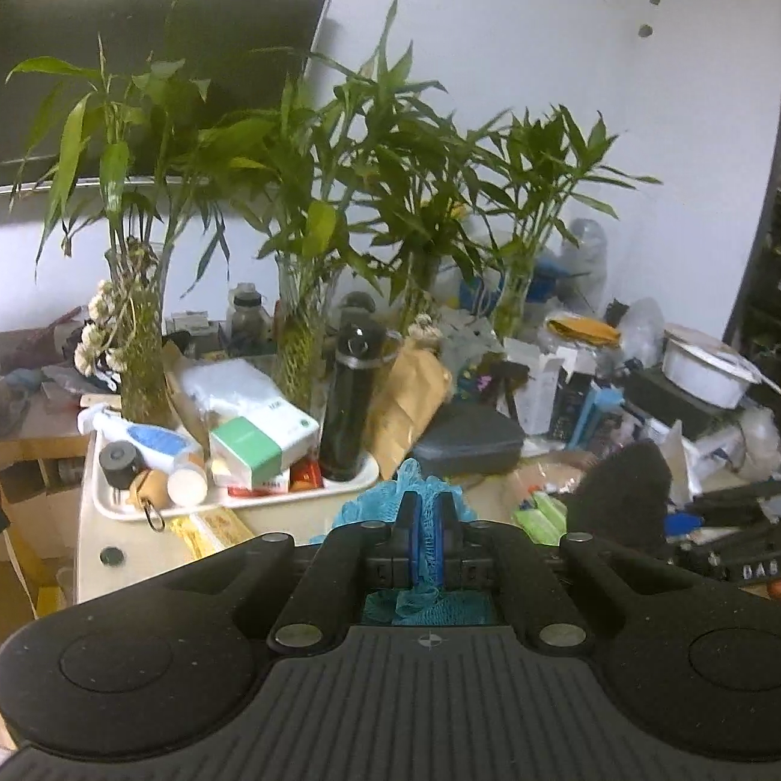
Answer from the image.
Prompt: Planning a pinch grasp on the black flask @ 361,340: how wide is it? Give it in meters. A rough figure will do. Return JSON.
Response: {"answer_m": 0.05}

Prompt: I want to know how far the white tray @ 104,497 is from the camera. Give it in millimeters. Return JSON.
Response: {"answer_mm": 462}

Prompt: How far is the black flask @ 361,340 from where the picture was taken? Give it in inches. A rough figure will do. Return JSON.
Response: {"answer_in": 22}

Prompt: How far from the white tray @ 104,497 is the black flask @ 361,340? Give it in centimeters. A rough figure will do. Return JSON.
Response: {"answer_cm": 41}

